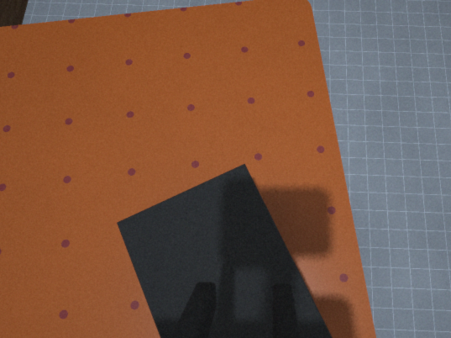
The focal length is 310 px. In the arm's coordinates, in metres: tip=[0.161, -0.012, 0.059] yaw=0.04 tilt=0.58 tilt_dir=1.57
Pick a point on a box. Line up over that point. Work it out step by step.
Box: at (243, 273)
Where the gripper would land: (251, 289)
Gap right in the image ~ -0.004 m
Gap up in the image ~ 0.007 m
Image right, in the arm's axes = (cos(yaw), sin(yaw)) = (cos(0.04), sin(0.04)) = (0.999, 0.040)
Image up, in the arm's axes = (-sin(yaw), cos(yaw)) = (-0.040, 0.999)
Move = gap right * image right + gap up * image up = -0.004 * (0.999, 0.040) + 0.007 * (-0.040, 0.999) = (-0.004, 0.007) m
Goal = tip + move = (0.161, -0.012) + (-0.004, 0.007) = (0.157, -0.005) m
Length of the move = sqrt((-0.004)**2 + 0.007**2) = 0.008 m
Lined up before the move (within 0.02 m)? 0.008 < 0.02, so yes
